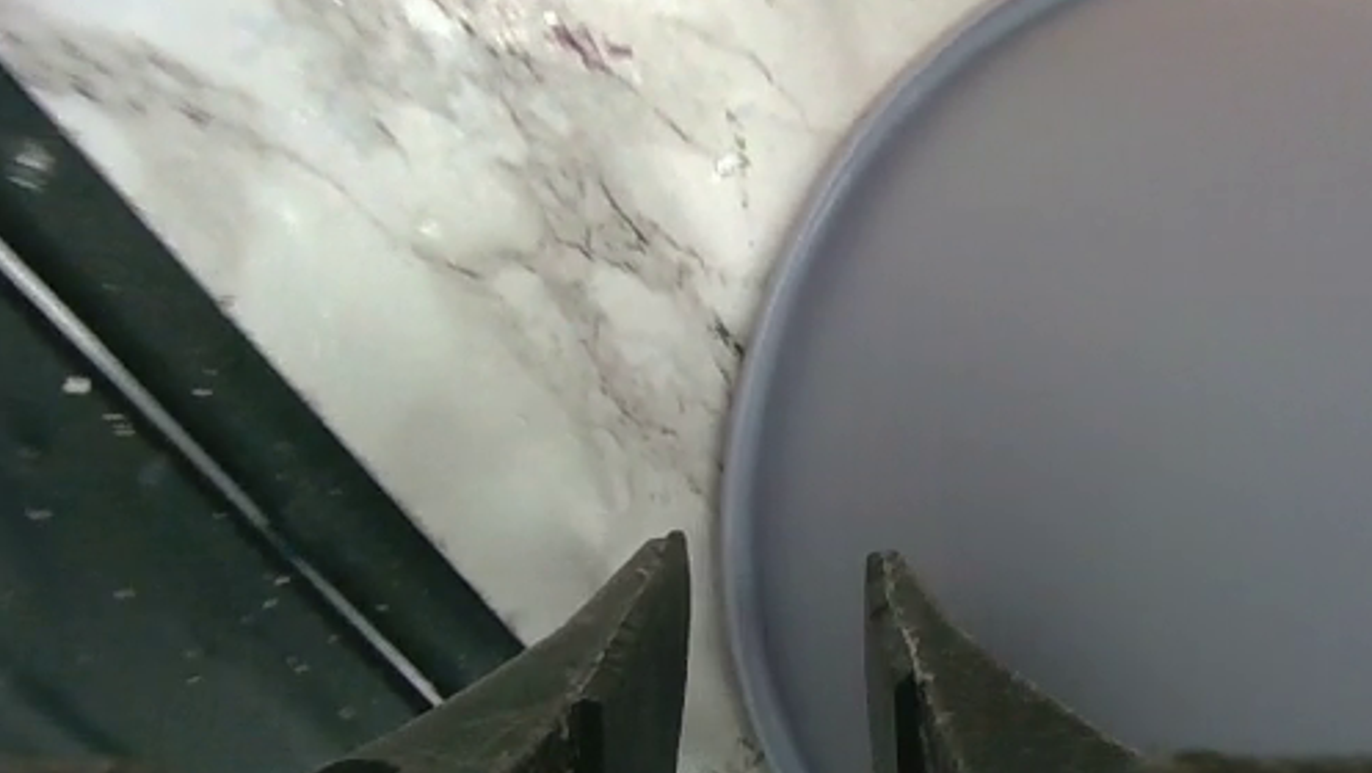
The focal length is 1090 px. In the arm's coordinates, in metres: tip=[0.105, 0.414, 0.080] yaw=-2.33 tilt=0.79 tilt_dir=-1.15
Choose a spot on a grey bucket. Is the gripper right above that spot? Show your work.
Grey bucket: pixel (1229, 316)
Going straight down, the gripper lands at: (666, 488)
Gap right in the image ~ 0.054 m
Gap up in the image ~ 0.035 m
Image right, in the arm's axes = (cos(yaw), sin(yaw)) = (cos(-2.33), sin(-2.33)) = (-0.688, -0.725)
Image up, in the arm's axes = (-sin(yaw), cos(yaw)) = (0.725, -0.688)
Move = gap right * image right + gap up * image up = 0.054 * (-0.688, -0.725) + 0.035 * (0.725, -0.688) = (-0.012, -0.063) m
Goal = tip + move = (0.105, 0.414) + (-0.012, -0.063) = (0.093, 0.351) m
Distance to move = sqrt((-0.012)**2 + (-0.063)**2) = 0.064 m
Lined up (within 0.02 m)? 0.064 >= 0.02, so no
